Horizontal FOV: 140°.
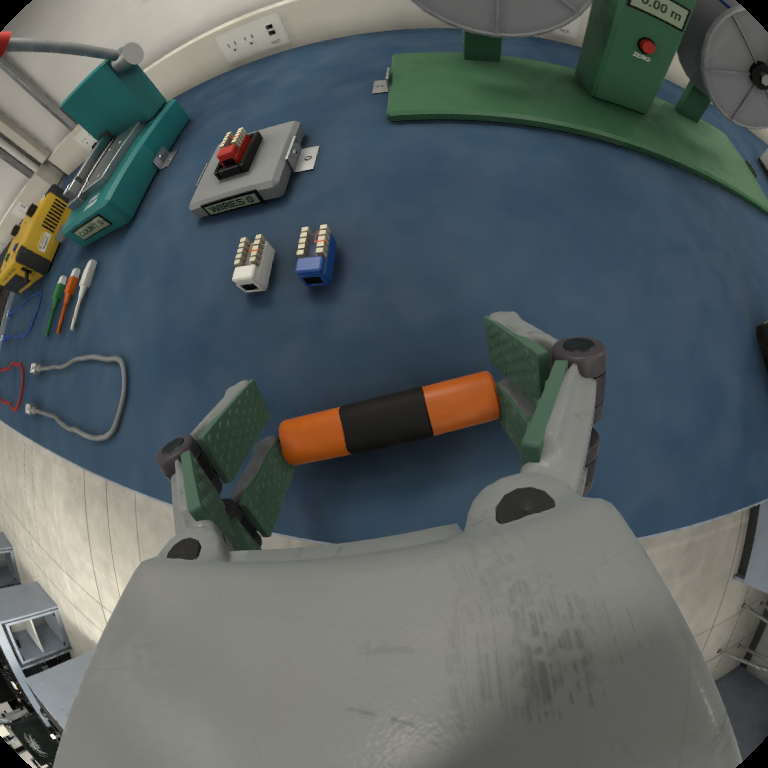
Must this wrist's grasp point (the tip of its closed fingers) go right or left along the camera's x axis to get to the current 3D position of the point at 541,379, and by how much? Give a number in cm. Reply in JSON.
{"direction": "right", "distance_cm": 4.6}

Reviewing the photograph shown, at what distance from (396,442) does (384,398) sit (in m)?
0.019

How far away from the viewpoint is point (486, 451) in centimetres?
15.4

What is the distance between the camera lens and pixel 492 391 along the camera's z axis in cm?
12.7

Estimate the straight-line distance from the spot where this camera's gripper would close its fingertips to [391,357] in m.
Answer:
0.048

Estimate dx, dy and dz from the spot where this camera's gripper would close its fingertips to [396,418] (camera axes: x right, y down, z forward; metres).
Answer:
(0.007, 0.005, 0.001)

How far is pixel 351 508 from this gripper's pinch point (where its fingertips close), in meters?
0.067

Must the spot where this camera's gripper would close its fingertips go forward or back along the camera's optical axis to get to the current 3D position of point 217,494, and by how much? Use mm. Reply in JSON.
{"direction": "back", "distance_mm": 45}

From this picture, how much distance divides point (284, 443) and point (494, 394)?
0.095 metres

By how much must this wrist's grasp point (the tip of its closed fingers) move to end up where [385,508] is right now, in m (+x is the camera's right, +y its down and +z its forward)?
(0.003, 0.056, 0.028)

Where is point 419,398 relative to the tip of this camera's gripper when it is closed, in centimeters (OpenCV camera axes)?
(1.7, -0.4, 0.2)

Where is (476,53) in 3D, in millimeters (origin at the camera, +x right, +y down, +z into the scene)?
(98, -351, 189)

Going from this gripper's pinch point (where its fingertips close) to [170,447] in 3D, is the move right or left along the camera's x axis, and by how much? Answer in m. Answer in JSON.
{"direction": "left", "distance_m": 0.067}

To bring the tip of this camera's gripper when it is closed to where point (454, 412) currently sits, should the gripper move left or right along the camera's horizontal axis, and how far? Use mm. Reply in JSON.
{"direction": "right", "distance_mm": 31}

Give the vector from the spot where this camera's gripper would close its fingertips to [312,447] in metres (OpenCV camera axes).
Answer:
(-0.030, 0.018, 0.005)

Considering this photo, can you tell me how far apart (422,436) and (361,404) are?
30mm

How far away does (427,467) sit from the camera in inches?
6.20

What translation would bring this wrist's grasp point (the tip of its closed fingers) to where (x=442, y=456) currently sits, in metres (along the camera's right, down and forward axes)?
(0.032, 0.028, 0.028)

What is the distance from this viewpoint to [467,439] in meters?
0.157

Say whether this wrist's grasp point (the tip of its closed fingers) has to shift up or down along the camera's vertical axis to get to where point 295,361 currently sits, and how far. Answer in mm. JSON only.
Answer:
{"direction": "up", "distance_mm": 23}
